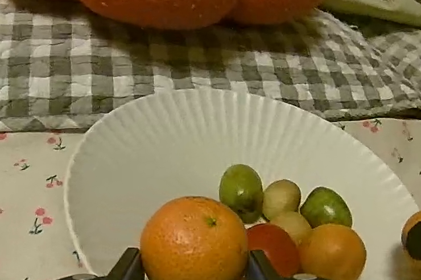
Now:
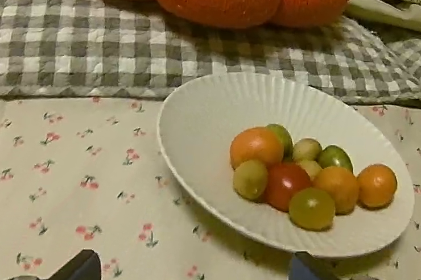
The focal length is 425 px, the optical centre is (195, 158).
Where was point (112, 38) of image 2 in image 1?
[21, 52]
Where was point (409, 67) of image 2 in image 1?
[397, 66]
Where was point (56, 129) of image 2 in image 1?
out of view
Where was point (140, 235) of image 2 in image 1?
out of view
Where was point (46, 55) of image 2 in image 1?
out of view
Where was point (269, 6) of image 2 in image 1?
out of view
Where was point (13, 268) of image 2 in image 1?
out of view
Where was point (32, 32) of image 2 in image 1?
out of view
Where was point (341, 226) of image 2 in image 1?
out of view
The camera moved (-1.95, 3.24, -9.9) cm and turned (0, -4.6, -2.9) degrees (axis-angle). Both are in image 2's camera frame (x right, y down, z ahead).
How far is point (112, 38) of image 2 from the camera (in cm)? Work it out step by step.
In image 1: (21, 52)
Lens distortion: too large to triangulate
Depth: about 39.1 cm
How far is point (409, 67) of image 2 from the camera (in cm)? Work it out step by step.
In image 1: (397, 66)
Lens distortion: too large to triangulate
Depth: about 56.1 cm
